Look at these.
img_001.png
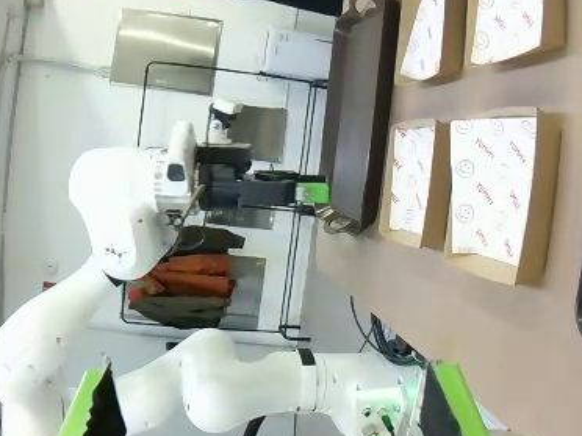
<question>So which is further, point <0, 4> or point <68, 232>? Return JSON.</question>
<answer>{"value": "point <68, 232>"}</answer>
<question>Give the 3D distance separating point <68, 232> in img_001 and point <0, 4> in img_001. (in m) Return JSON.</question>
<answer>{"value_m": 1.75}</answer>
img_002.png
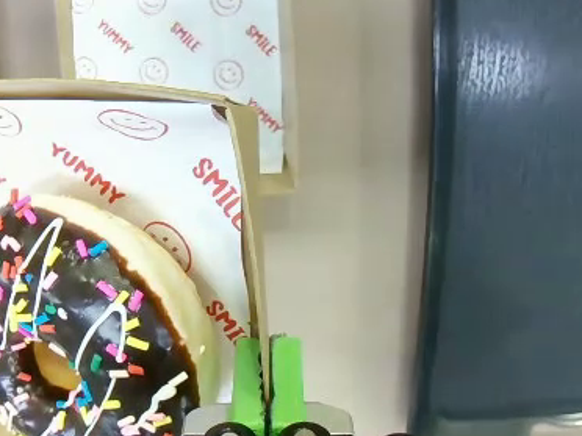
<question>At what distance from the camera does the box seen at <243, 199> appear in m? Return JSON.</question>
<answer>{"value_m": 0.14}</answer>
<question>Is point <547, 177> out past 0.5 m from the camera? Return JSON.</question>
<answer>{"value": false}</answer>
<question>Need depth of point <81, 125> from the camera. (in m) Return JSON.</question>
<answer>{"value_m": 0.14}</answer>
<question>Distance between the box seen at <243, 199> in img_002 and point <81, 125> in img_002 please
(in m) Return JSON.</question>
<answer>{"value_m": 0.05}</answer>
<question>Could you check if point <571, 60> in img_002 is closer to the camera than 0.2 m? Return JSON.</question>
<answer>{"value": false}</answer>
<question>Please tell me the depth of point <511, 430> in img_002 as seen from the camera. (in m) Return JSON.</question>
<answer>{"value_m": 0.40}</answer>
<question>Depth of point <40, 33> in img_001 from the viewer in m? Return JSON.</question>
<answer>{"value_m": 3.81}</answer>
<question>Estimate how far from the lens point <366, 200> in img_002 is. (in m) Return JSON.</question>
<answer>{"value_m": 0.35}</answer>
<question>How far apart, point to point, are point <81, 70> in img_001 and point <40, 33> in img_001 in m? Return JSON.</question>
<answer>{"value_m": 0.46}</answer>
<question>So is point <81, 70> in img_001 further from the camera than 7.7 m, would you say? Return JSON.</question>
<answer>{"value": false}</answer>
